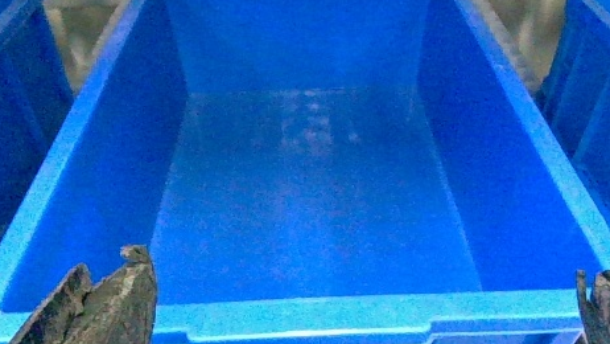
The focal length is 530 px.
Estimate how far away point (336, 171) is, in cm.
60.6
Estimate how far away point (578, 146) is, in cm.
55.9
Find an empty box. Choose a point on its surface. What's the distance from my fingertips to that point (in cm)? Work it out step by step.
Where the fingertips would meet: pixel (366, 283), depth ≈ 10.0 cm
Empty box: pixel (299, 320), depth ≈ 26.1 cm
Forward = object depth - fingertip depth = 26.1 - 10.0 = 16.1 cm
Right of the fingertips ≈ -2.1 cm
Down from the fingertips ≈ 5.5 cm
Total distance = √(forward² + right² + down²) = √(16.1² + (-2.1)² + 5.5²) = 17.1 cm
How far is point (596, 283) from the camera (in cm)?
9.9
